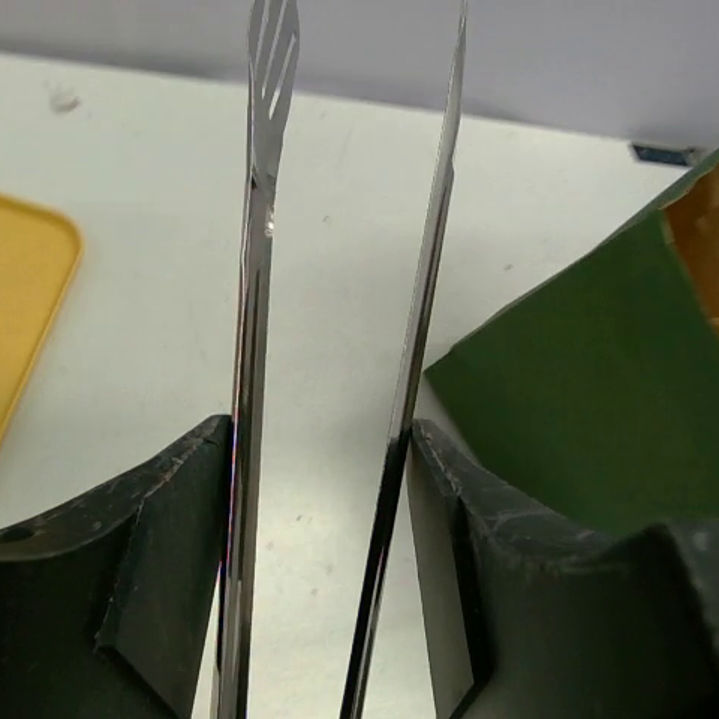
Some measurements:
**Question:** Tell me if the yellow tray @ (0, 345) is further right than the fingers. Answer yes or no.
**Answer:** no

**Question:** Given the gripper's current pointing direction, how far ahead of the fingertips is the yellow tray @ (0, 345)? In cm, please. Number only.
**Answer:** 20.4

